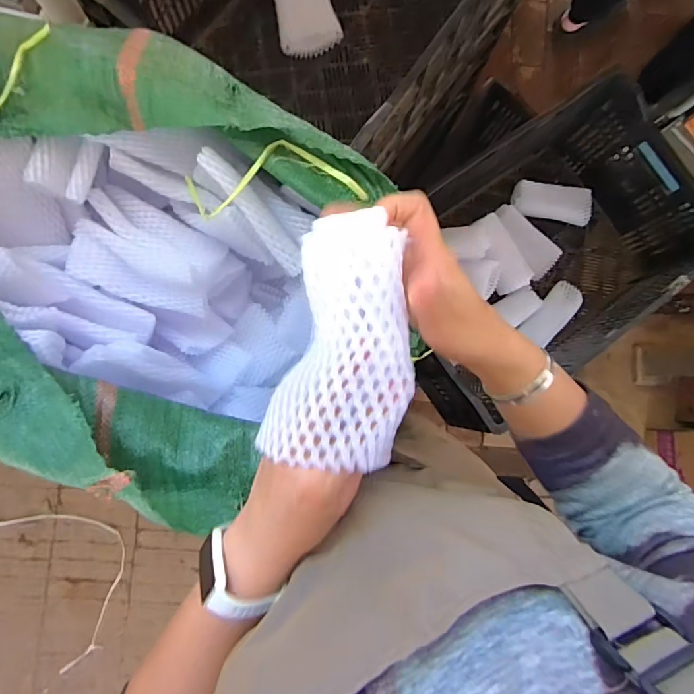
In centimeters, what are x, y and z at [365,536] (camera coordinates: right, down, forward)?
(1.2, 11.7, 27.8)

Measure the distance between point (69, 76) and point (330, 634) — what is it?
1.750ft

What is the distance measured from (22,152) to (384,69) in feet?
1.84

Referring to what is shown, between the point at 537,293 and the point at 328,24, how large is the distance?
2.036 ft

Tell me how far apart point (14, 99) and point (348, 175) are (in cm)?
33.1

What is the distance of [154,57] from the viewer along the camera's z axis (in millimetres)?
437

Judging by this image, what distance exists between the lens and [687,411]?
1.45 m

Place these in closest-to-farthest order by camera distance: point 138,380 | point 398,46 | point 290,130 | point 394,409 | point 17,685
point 394,409, point 290,130, point 138,380, point 398,46, point 17,685

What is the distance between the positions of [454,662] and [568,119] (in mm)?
1033

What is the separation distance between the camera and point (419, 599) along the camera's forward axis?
220mm

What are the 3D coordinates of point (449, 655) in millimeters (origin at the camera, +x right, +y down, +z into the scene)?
(48, 144, 210)

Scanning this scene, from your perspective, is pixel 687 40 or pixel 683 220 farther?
pixel 687 40

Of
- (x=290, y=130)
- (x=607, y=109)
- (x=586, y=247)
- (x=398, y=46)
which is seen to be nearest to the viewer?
(x=290, y=130)

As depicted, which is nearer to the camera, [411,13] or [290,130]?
[290,130]

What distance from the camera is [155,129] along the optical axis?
1.490ft

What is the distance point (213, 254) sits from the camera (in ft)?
1.74

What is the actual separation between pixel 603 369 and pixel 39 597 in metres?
1.81

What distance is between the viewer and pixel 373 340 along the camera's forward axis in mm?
257

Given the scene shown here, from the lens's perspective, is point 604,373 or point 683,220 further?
point 604,373

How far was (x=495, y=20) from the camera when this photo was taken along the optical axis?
0.74 metres

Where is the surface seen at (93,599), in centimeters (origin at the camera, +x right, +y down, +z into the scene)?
(-73.1, 72.9, 129.4)

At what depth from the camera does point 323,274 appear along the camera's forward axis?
10.36 inches

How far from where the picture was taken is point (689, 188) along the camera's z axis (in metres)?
0.83
